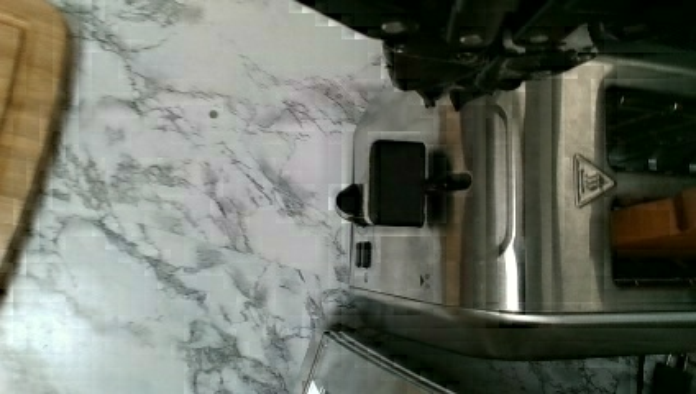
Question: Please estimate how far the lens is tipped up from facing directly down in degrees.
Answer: 16°

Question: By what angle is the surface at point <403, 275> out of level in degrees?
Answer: 88°

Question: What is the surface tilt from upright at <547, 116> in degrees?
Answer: 74°

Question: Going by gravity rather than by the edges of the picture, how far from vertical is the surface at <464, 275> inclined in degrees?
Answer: 36°

